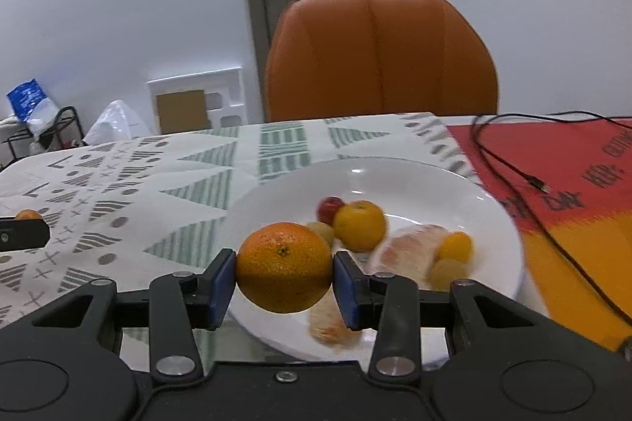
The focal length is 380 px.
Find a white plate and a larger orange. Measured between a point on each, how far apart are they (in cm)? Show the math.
White plate: pixel (492, 238), depth ≈ 22.4 cm
Larger orange: pixel (282, 268), depth ≈ 12.1 cm
Offset in the image plane ≈ 14.1 cm
Depth offset = 22.4 − 12.1 = 10.3 cm
Total distance = √(offset in the image plane² + depth offset²) = √(14.1² + 10.3²) = 17.5 cm
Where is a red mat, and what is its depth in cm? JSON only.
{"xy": [586, 159], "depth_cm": 34.8}
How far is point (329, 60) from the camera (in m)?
0.694
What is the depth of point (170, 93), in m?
1.658
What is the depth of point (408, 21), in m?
0.700
